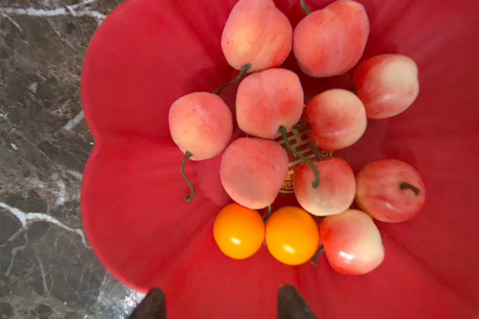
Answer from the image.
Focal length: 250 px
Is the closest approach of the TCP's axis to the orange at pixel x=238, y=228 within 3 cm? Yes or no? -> yes
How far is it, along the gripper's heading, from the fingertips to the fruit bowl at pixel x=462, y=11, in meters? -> 0.085
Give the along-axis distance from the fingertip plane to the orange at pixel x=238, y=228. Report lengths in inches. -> 2.2
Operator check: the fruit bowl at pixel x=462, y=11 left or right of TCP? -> right
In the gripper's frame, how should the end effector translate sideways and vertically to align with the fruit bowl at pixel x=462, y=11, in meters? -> 0.124 to the right, then 0.095 up
